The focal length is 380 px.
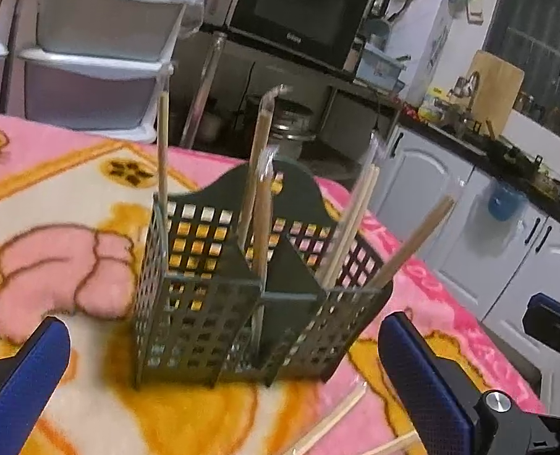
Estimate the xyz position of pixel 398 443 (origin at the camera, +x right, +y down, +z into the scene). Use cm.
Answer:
(11.1, 18.7, 28.5)

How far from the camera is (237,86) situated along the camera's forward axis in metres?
1.373

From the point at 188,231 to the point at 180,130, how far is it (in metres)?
0.906

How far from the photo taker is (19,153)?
1.454ft

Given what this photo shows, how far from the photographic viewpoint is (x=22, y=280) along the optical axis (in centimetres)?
27.1

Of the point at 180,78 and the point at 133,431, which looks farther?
the point at 180,78

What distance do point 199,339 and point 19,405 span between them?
0.178m

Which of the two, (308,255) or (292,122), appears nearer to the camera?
(308,255)

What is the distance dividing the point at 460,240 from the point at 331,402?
1.537 meters

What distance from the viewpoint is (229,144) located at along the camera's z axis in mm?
1221

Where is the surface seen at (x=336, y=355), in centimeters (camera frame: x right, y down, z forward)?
(5.1, 10.8, 31.1)

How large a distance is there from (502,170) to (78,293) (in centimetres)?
165.3

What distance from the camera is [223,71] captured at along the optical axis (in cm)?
128.2

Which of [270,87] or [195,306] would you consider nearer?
[195,306]

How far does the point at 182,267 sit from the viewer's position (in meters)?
0.288

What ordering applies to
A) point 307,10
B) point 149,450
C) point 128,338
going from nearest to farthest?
1. point 149,450
2. point 128,338
3. point 307,10

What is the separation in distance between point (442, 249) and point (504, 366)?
4.279ft

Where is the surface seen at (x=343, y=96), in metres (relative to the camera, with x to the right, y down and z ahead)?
(0.337, -0.651, 1.831)

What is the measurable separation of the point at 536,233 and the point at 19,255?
1.751 meters

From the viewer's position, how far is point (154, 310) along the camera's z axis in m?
0.212

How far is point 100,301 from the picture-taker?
29.6 centimetres

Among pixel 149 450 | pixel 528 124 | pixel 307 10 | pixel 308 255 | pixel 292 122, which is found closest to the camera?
pixel 149 450

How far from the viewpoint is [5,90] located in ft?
1.786
